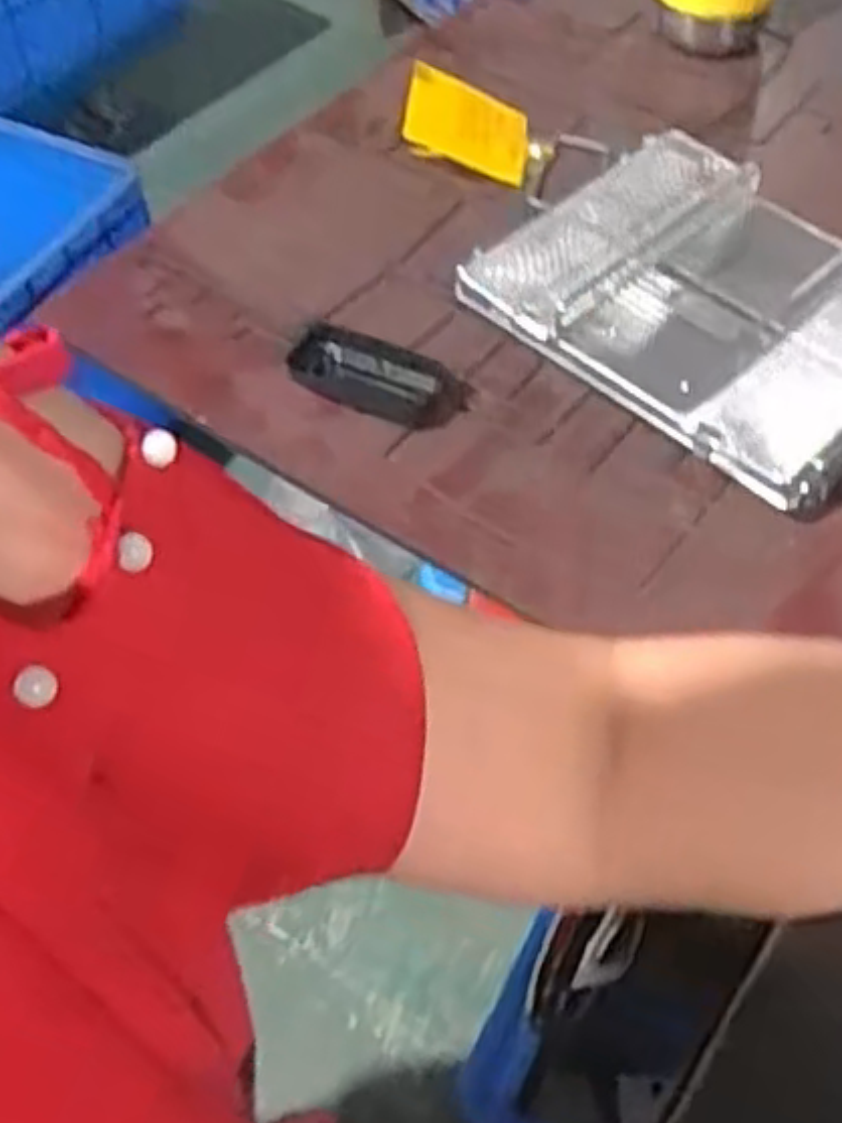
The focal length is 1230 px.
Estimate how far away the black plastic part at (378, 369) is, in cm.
84.6
